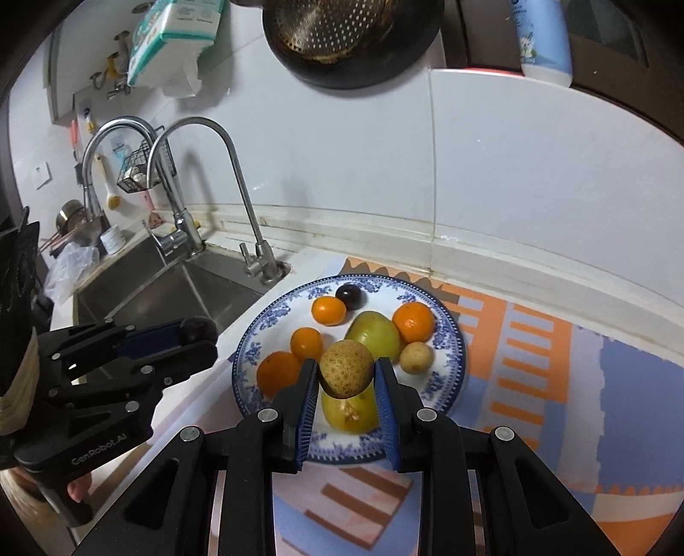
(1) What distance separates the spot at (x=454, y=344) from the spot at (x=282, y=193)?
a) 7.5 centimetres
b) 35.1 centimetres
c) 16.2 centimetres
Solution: b
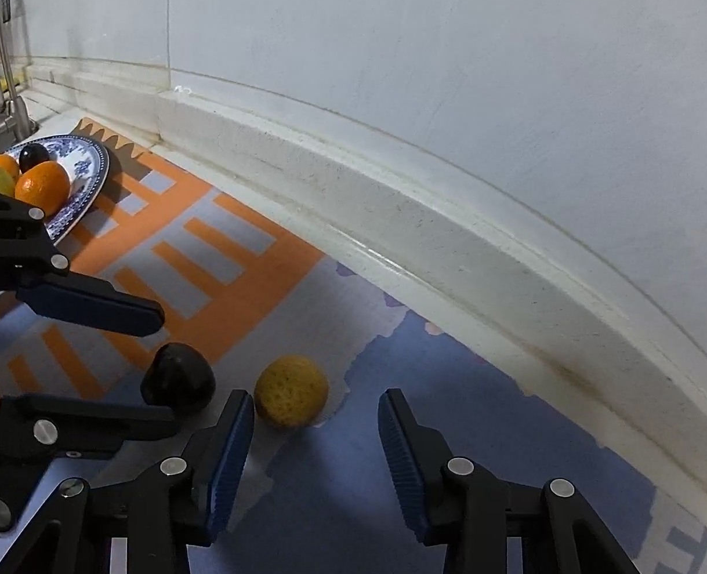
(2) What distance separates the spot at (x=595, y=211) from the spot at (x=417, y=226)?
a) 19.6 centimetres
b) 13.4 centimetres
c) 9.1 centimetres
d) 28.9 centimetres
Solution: c
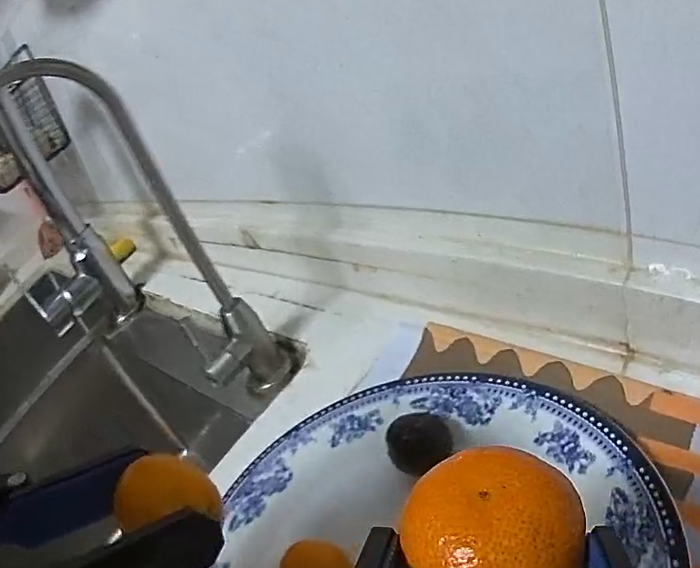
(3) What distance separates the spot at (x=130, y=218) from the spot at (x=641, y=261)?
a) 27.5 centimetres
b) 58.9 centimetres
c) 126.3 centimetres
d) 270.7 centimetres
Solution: b
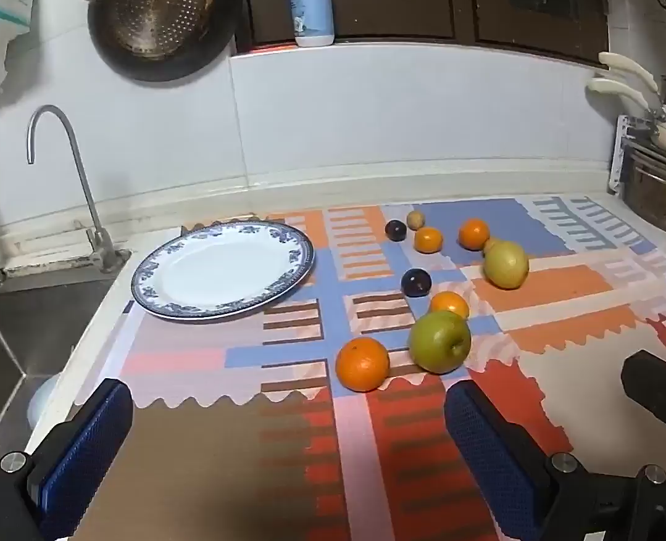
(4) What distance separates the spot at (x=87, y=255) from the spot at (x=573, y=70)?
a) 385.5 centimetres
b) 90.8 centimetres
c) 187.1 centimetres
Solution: b
